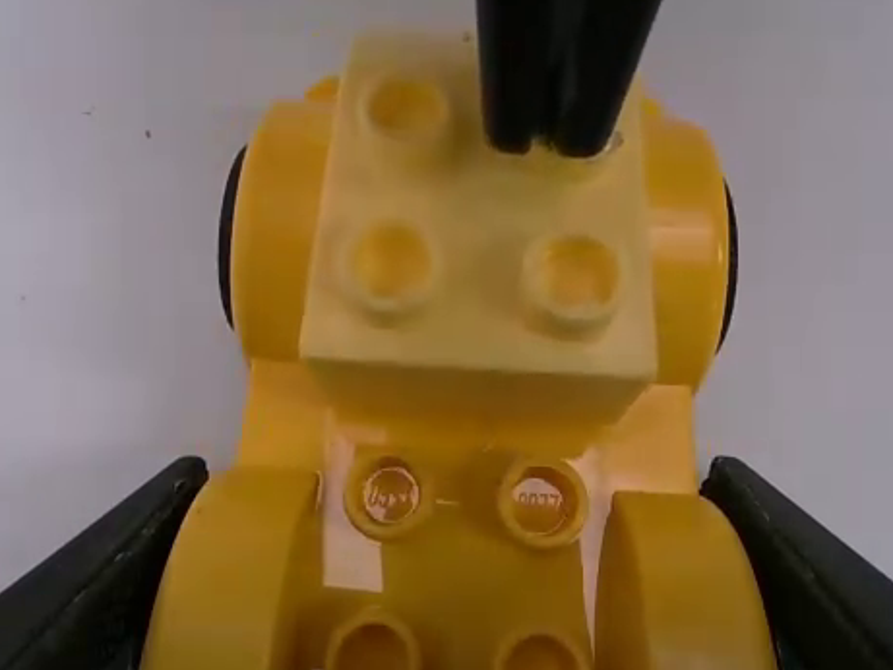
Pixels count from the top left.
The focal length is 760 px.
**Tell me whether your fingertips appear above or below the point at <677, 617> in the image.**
Above.

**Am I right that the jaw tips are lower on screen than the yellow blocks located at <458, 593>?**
No.

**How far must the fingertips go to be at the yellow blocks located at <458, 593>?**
1.9 centimeters.

